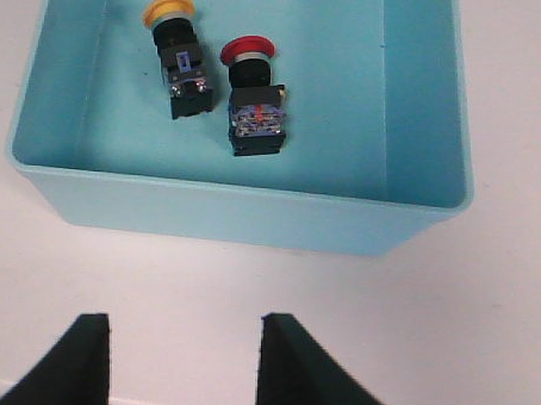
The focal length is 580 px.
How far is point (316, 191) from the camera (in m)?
0.393
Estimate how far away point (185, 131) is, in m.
0.411
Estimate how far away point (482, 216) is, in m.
0.396
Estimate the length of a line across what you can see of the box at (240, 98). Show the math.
Actual size ≈ 23.1 cm
Edges: (20, 98), (462, 98)
Size in the image = 462 - 20 = 442 px
